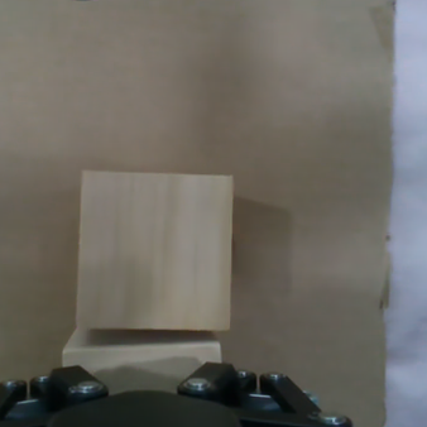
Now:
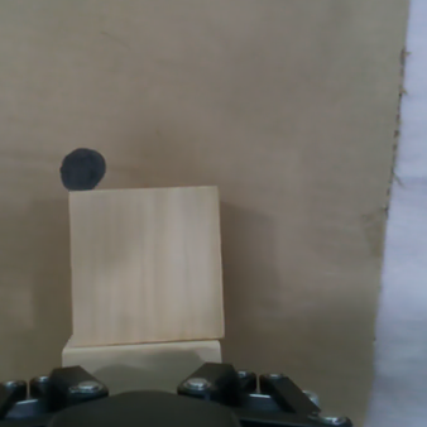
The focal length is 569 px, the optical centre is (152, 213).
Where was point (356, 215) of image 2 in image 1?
[364, 9]
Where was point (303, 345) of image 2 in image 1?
[320, 141]
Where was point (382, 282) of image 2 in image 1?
[394, 75]
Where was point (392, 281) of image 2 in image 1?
[404, 73]
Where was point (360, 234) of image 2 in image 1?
[369, 27]
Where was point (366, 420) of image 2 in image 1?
[389, 212]
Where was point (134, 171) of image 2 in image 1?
out of view
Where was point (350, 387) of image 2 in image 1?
[370, 180]
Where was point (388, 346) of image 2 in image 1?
[405, 138]
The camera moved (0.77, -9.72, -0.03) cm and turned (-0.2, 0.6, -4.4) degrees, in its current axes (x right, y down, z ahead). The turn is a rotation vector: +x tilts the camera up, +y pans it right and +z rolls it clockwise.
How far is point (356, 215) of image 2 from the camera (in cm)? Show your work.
In image 1: (364, 9)
Lens distortion: small
Without the rotation = (364, 9) rotated by (0.2, -0.6, 4.4) degrees = (373, 24)
Parallax in y = 24 − 215 = -191 px
Pixels from centre = 24 − 213 = -189 px
Depth = (focal length × move down − pixels from centre × move ahead) ÷ parallax = (569 × (-9.72) − (-189) × (-0.03)) ÷ (-191) = (-5530.68 − 5.67) ÷ (-191) = -5536.35 ÷ (-191) = 29.0 cm
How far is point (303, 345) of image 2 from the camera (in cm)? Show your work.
In image 1: (320, 141)
Lens distortion: small
Without the rotation = (320, 141) rotated by (0.2, -0.6, 4.4) degrees = (319, 152)
Parallax in y = 152 − 345 = -193 px
Pixels from centre = 152 − 213 = -61 px
Depth = (focal length × move down − pixels from centre × move ahead) ÷ parallax = (569 × (-9.72) − (-61) × (-0.03)) ÷ (-193) = (-5530.68 − 1.83) ÷ (-193) = -5532.51 ÷ (-193) = 28.7 cm
